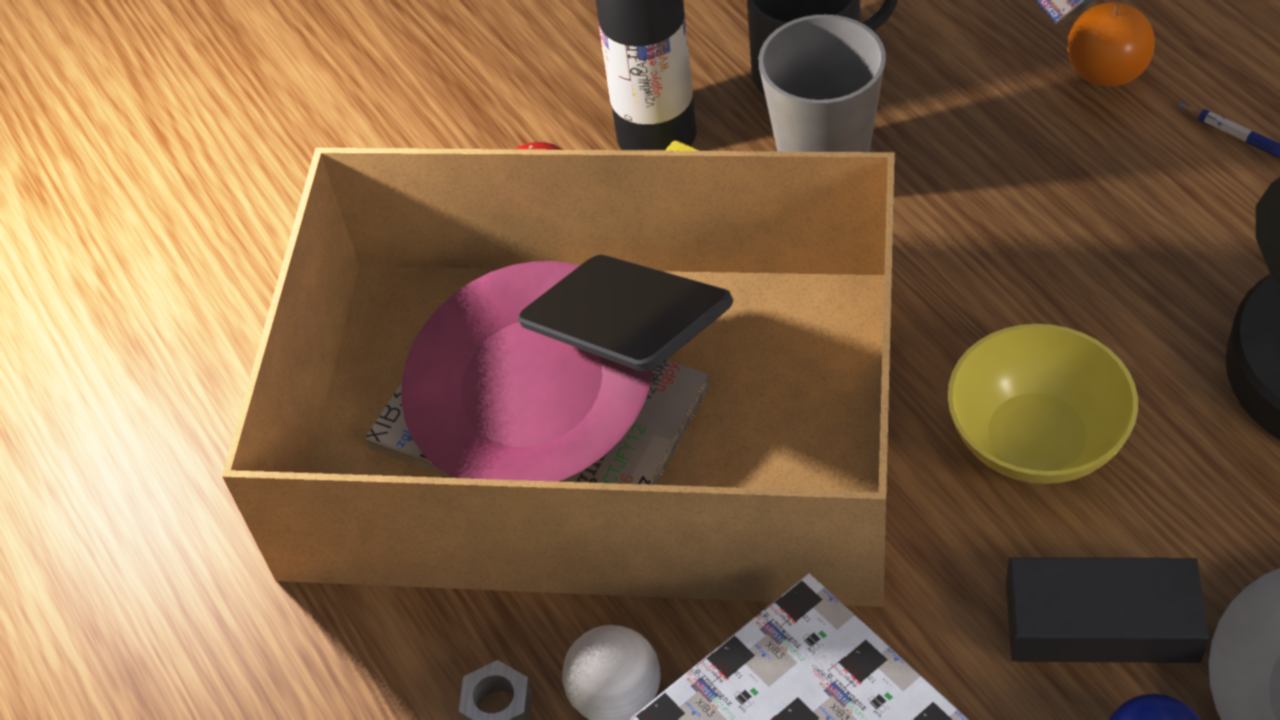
Please report the distance between the lens and the plate at (512, 386).
A: 2163 millimetres B: 1171 millimetres
B: 1171 millimetres
Calculate the distance from the nut at (490, 684) to the plate at (512, 386).
A: 207 millimetres B: 398 millimetres C: 765 millimetres
A: 207 millimetres
How far away does the nut at (490, 684) sit from the point where this was shot?
A: 492 millimetres B: 228 millimetres C: 1059 millimetres
C: 1059 millimetres
